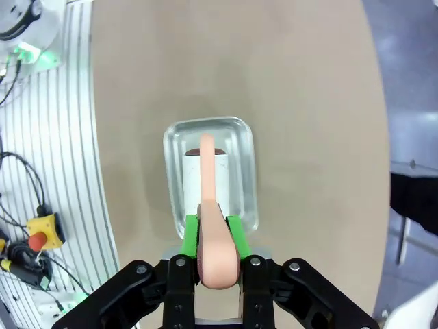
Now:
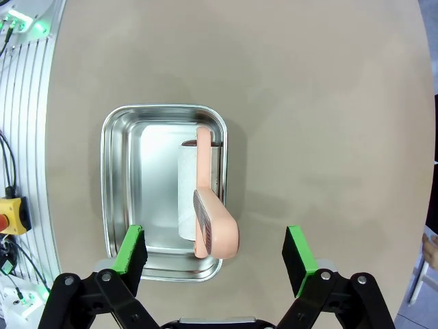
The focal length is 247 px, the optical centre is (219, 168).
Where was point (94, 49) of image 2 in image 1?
[131, 79]
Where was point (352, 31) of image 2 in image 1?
[316, 48]
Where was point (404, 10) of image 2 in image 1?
[355, 22]
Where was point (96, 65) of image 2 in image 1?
[135, 92]
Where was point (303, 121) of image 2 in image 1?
[290, 118]
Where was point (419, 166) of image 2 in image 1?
[376, 137]
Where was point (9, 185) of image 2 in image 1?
[39, 204]
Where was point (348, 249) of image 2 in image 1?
[334, 202]
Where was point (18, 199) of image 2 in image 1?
[52, 216]
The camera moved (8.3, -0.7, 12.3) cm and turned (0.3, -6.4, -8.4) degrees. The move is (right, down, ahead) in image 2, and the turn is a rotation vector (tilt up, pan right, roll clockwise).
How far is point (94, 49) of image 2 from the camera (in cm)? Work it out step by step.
Match in image 1: (131, 79)
Lens distortion: too large to triangulate
Depth ≈ 27.1 cm
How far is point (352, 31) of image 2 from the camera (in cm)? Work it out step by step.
Match in image 1: (316, 48)
Lens distortion: too large to triangulate
Depth ≈ 27.3 cm
